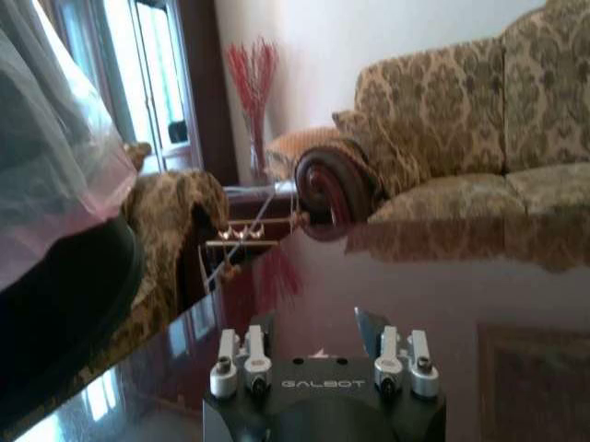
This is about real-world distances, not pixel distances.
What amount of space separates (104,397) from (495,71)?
5.816 ft

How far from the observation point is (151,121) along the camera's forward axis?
2390 millimetres

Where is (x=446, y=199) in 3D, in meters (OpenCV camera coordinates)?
(0.542, -0.072, 1.090)

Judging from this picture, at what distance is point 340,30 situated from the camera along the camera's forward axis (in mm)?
2025

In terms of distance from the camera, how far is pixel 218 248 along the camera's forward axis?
1596mm

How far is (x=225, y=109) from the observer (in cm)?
249.5

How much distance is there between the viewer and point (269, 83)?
2253 millimetres

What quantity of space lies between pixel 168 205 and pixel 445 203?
0.961 meters

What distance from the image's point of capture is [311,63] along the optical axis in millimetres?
2159

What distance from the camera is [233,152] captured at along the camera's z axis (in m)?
2.581

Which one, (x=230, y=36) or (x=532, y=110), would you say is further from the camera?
(x=230, y=36)

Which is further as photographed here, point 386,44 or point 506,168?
point 386,44

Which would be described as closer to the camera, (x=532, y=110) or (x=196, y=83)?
(x=532, y=110)

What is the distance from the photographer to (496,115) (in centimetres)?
144.0

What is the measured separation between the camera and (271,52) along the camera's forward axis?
225.4 centimetres

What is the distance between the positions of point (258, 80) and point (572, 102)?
1.813 meters

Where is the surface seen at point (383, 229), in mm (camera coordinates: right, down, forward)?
(201, 7, 703)

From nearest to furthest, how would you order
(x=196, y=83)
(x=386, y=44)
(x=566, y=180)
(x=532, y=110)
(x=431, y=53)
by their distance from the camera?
(x=566, y=180), (x=532, y=110), (x=431, y=53), (x=386, y=44), (x=196, y=83)

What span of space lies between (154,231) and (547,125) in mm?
1670

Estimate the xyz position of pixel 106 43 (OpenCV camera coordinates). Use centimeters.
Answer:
(-162.6, -115.8, 252.2)

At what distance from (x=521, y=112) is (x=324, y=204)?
992 millimetres

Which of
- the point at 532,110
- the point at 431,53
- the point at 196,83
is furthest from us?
the point at 196,83

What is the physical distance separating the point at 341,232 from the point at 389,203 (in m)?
0.558
